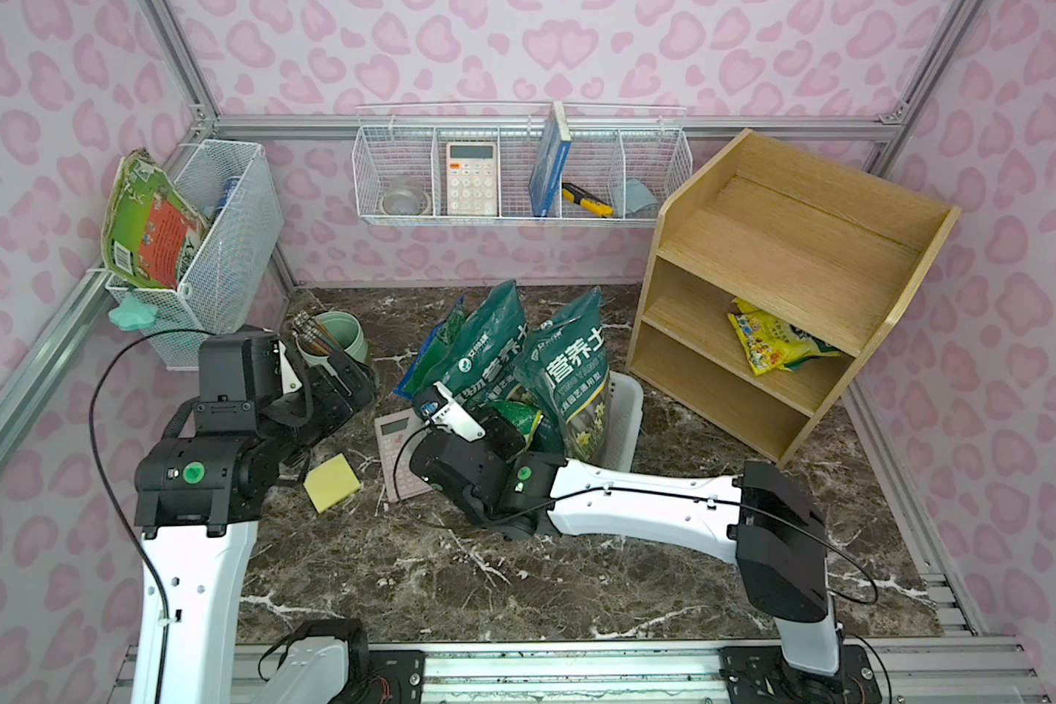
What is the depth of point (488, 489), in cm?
59.4
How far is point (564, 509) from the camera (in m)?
0.538
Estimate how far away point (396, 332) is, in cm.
115.5
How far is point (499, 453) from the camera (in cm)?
68.3
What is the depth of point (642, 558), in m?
0.854
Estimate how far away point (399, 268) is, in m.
1.244
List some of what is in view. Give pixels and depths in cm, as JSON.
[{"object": "coloured pencils in cup", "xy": [317, 337], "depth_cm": 93.3}, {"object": "wooden shelf unit", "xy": [775, 274], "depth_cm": 79.5}, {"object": "yellow fertilizer packet", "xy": [770, 343], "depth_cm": 86.4}]
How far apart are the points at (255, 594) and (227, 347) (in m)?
0.560
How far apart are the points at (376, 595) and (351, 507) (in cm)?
15.0
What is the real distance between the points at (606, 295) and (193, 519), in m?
0.949
